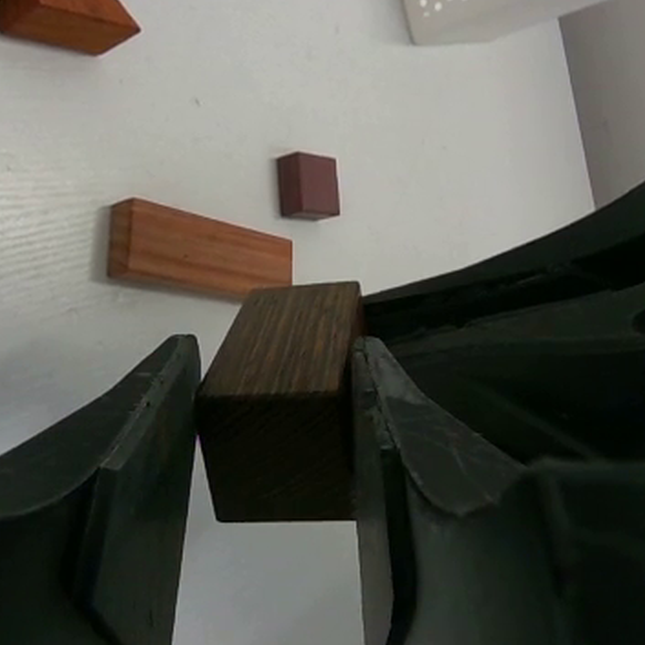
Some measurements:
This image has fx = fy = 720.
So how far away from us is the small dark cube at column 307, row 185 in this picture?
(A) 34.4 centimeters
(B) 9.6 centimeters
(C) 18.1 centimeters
A
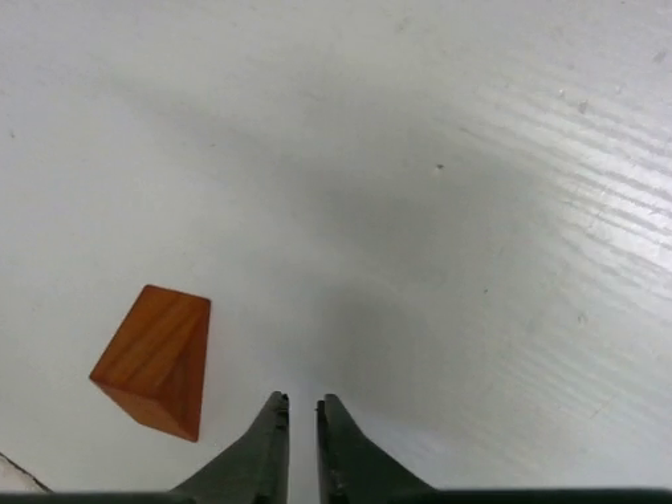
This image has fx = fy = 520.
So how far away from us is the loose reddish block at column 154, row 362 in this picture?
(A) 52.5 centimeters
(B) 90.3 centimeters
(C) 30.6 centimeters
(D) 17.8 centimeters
D
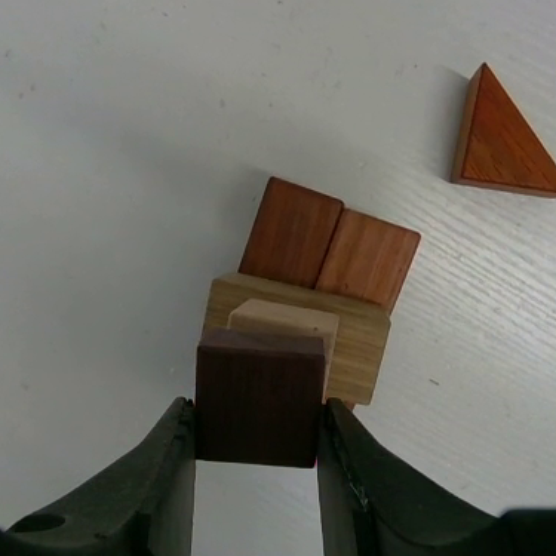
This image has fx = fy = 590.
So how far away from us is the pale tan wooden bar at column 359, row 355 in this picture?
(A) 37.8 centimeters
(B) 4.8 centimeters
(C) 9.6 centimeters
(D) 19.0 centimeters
D
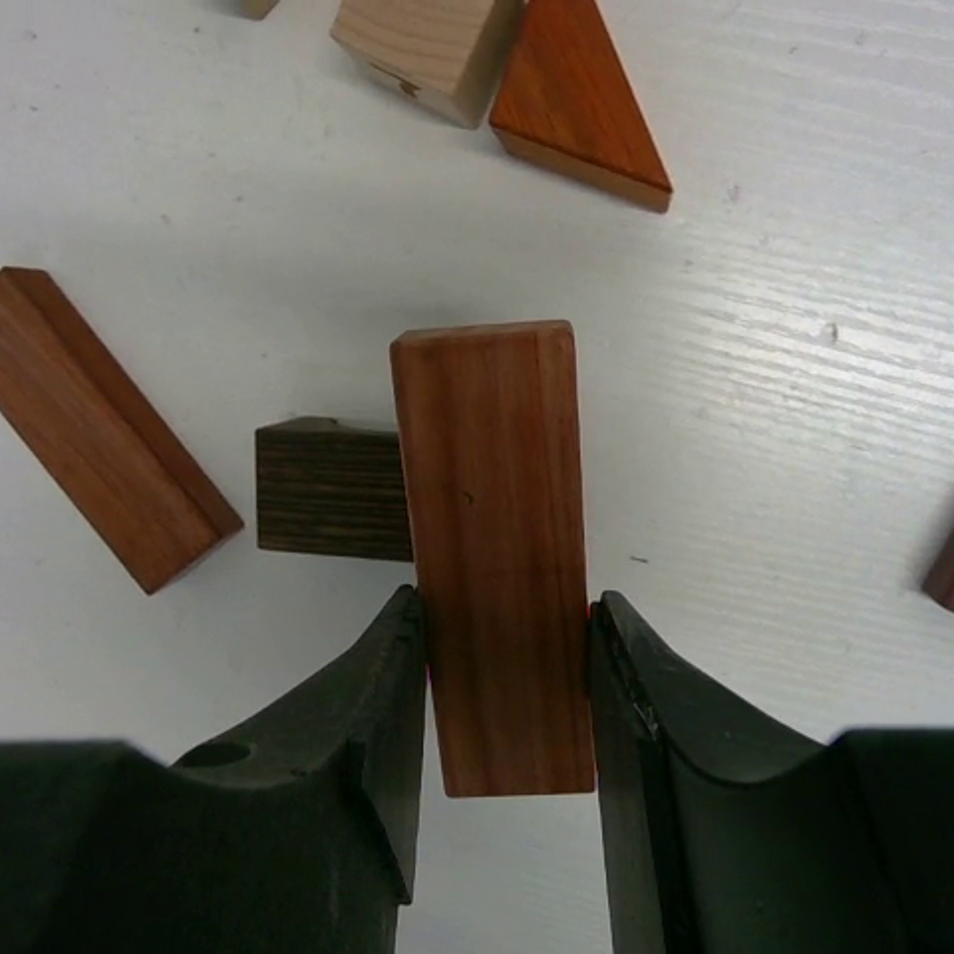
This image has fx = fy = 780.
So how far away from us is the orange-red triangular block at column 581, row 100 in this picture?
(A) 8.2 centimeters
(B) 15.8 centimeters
B
